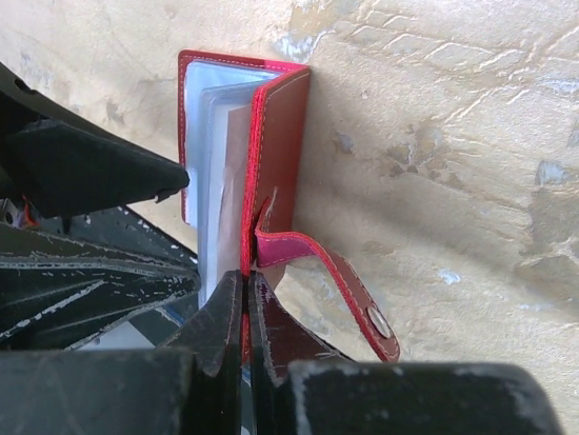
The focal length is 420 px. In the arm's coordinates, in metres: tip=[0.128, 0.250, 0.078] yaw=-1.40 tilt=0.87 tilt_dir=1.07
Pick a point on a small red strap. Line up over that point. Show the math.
Small red strap: at (276, 246)
Spot straight below the gripper: (345, 231)
Offset right in the image ≈ 0.012 m, ignoring height (the point only appears left of the landing spot because of the viewpoint)
Offset up in the image ≈ 0.017 m, ignoring height (the point only appears below the landing spot because of the viewpoint)
Image right, in the arm's axes = (cos(yaw), sin(yaw)) = (cos(-1.40), sin(-1.40)) = (0.170, -0.985)
Image up, in the arm's axes = (-sin(yaw), cos(yaw)) = (0.985, 0.170)
Move = offset right * image right + offset up * image up = 0.012 * (0.170, -0.985) + 0.017 * (0.985, 0.170) = (0.019, -0.009) m
New position = tip + move = (0.128, 0.250) + (0.019, -0.009) = (0.147, 0.241) m
Length of the move = sqrt(0.019^2 + (-0.009)^2) = 0.021 m
Already lined up (within 0.02 m)? 0.021 >= 0.02, so no
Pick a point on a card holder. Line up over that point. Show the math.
Card holder: at (211, 77)
Spot straight below the gripper: (345, 231)
Offset right in the image ≈ -0.076 m
Offset up in the image ≈ 0.067 m
Image right, in the arm's axes = (cos(yaw), sin(yaw)) = (cos(-1.40), sin(-1.40)) = (0.170, -0.985)
Image up, in the arm's axes = (-sin(yaw), cos(yaw)) = (0.985, 0.170)
Move = offset right * image right + offset up * image up = -0.076 * (0.170, -0.985) + 0.067 * (0.985, 0.170) = (0.053, 0.086) m
New position = tip + move = (0.128, 0.250) + (0.053, 0.086) = (0.181, 0.336) m
Length of the move = sqrt(0.053^2 + 0.086^2) = 0.101 m
Already lined up (within 0.02 m)? 0.101 >= 0.02, so no
